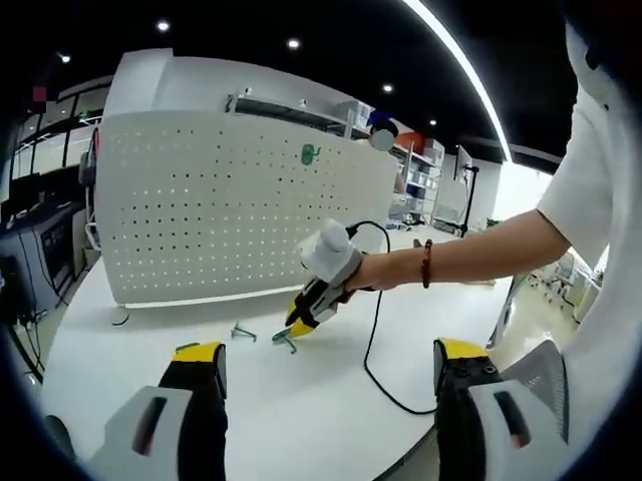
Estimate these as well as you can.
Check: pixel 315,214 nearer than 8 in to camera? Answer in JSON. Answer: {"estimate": false}
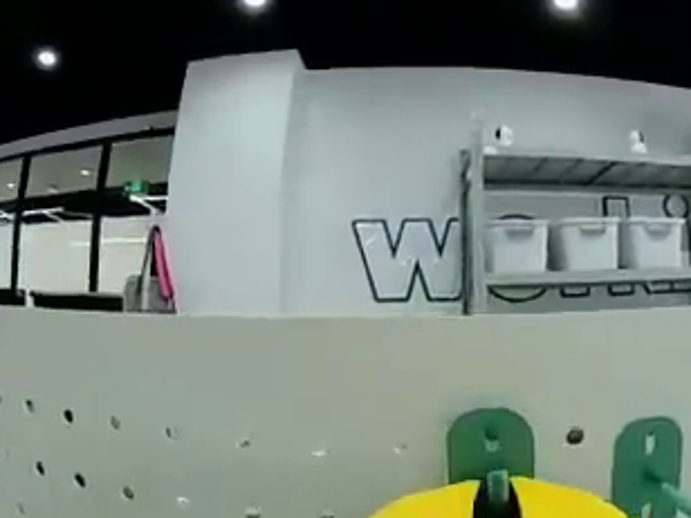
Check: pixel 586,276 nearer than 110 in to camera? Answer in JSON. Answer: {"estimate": true}
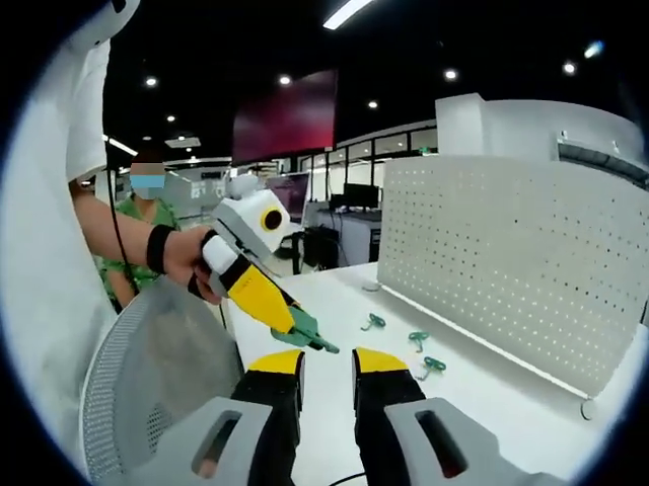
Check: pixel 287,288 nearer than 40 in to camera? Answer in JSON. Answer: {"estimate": true}
